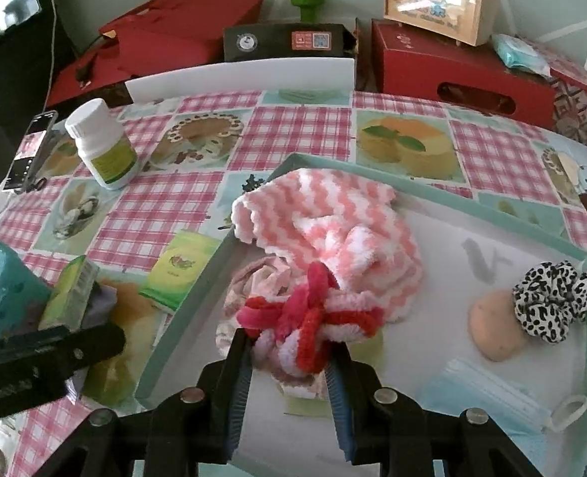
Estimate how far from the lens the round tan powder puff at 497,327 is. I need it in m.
About 0.167 m from the camera.

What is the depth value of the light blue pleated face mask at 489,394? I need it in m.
Somewhere near 0.136 m.

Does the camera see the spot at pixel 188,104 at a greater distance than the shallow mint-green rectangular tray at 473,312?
Yep.

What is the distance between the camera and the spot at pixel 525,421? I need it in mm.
Estimated at 120 mm.

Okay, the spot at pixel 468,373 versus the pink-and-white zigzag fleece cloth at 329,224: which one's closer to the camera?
The spot at pixel 468,373 is nearer.

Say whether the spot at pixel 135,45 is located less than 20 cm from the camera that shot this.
Nope.

